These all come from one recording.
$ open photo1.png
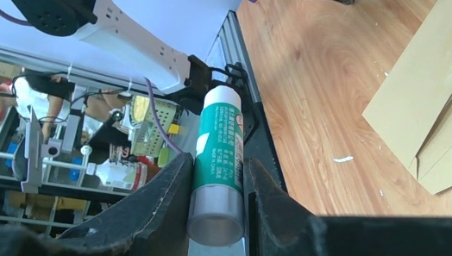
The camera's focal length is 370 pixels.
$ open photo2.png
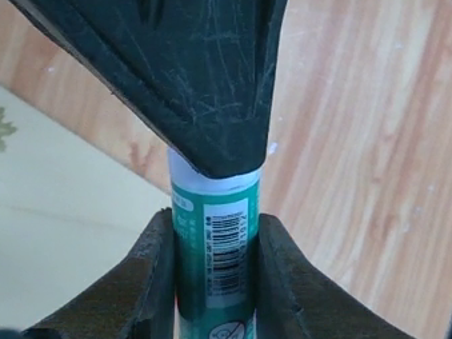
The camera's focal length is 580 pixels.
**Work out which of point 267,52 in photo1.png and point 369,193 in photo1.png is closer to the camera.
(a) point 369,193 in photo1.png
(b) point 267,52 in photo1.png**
(a) point 369,193 in photo1.png

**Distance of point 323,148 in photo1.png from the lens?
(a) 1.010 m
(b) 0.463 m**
(b) 0.463 m

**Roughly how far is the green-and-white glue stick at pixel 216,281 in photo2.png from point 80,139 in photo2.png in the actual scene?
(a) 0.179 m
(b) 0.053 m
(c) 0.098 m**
(a) 0.179 m

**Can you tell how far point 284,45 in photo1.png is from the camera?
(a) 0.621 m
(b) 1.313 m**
(a) 0.621 m

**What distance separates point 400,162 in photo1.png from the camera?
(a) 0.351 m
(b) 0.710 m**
(a) 0.351 m

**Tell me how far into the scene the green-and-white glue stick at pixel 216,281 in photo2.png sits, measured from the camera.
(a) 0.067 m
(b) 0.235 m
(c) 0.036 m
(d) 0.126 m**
(d) 0.126 m

